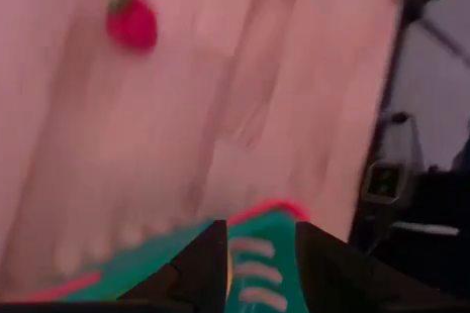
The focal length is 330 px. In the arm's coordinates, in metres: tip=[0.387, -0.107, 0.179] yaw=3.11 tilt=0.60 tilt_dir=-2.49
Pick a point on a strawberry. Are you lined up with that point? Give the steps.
Strawberry: at (131, 24)
Spot straight below the gripper: (139, 209)
Error right in the picture ≈ -0.014 m
Error up in the picture ≈ 0.138 m
Picture right, in the arm's axes = (cos(yaw), sin(yaw)) = (cos(3.11), sin(3.11)) = (-1.000, 0.032)
Picture up, in the arm's axes = (-sin(yaw), cos(yaw)) = (-0.032, -1.000)
Move = error right * picture right + error up * picture up = -0.014 * (-1.000, 0.032) + 0.138 * (-0.032, -1.000) = (0.010, -0.138) m
Goal = tip + move = (0.387, -0.107) + (0.010, -0.138) = (0.397, -0.245) m
Length of the move = sqrt(0.010^2 + (-0.138)^2) = 0.138 m
Lined up (within 0.02 m)? 0.138 >= 0.02, so no
